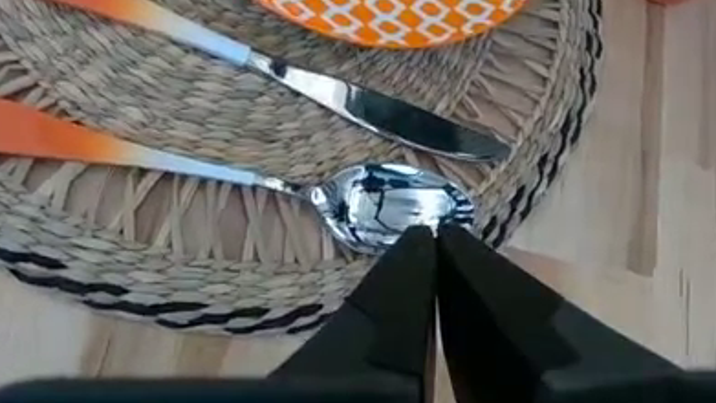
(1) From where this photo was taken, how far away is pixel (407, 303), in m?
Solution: 0.074 m
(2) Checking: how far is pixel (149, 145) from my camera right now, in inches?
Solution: 9.7 in
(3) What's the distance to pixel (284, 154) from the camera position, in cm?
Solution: 26.1 cm
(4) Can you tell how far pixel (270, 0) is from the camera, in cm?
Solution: 24.9 cm
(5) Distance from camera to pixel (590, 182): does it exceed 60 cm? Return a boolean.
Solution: false
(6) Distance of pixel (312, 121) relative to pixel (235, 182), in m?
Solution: 0.045 m
